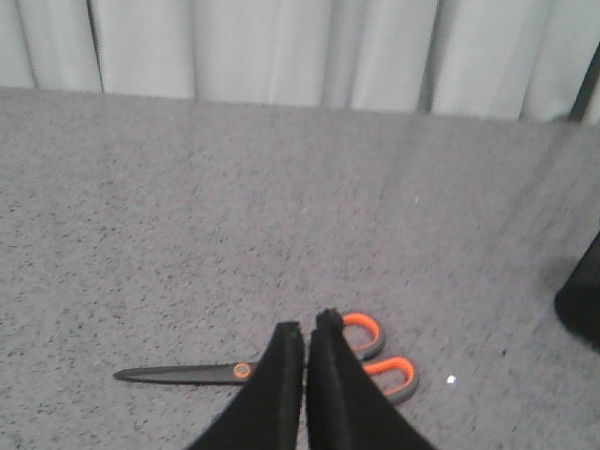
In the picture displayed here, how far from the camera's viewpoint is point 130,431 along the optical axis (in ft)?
1.042

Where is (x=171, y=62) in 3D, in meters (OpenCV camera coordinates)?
(-0.149, -0.188, 0.600)

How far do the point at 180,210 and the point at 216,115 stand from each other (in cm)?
18.0

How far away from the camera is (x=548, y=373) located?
0.388 m

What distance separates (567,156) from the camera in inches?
25.47

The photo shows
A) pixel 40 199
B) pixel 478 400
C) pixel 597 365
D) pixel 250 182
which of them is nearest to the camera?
pixel 478 400

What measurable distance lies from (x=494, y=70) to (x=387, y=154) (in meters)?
0.197

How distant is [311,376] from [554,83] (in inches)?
30.04

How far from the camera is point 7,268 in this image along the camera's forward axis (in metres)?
0.399

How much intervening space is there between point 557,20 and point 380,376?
21.93 inches

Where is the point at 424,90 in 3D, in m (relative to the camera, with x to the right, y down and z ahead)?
(0.168, -0.181, 0.694)

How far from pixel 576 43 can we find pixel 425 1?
246 mm

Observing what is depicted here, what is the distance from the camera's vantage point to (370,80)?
25.63 inches

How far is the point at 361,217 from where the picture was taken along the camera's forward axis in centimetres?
50.1

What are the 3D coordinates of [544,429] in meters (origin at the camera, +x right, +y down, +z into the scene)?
(0.165, 0.138, 0.353)

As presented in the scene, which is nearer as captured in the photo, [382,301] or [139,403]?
[139,403]

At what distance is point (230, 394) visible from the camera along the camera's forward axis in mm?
343

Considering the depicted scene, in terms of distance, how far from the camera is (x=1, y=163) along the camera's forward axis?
1.605 feet

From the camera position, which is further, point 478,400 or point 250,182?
point 250,182

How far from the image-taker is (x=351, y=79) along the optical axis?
661mm

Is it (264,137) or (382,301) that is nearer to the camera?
(382,301)

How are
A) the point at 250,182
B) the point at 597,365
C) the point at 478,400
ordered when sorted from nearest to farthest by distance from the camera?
the point at 478,400 < the point at 597,365 < the point at 250,182

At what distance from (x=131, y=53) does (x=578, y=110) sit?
62.9cm
